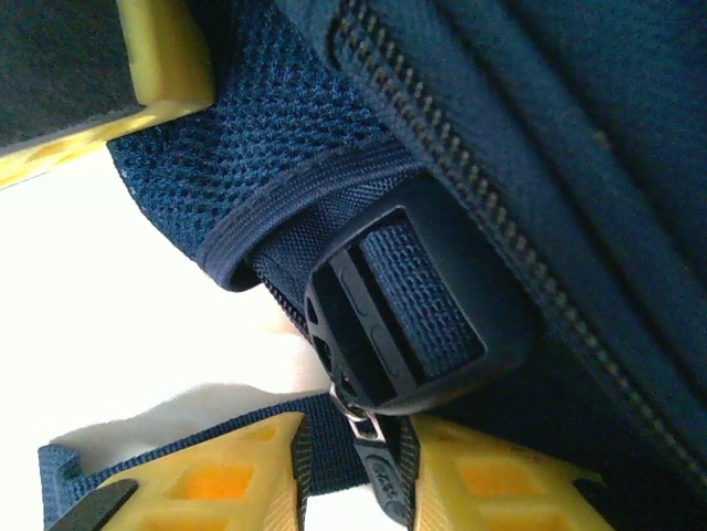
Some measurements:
sideways offset the zipper track seen at column 381, row 52 vs gripper -> Right 0.1 inches
What lateral offset separates the bag seen at column 479, row 122 from the gripper's fingertips? -> Right 0.6 inches
Tell me the gap between the fingertips and the black strap buckle seen at column 365, row 351. -> 1.2 inches
